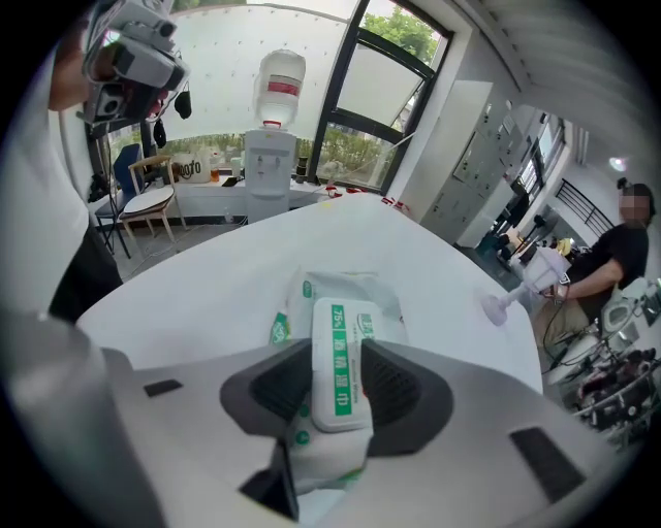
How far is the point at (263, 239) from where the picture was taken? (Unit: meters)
0.222m
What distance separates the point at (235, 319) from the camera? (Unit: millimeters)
134mm
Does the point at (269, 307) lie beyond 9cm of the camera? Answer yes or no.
yes
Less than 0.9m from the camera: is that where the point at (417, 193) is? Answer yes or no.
no
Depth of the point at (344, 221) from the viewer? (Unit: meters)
0.327m
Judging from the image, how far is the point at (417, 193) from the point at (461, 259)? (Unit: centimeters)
126.2cm
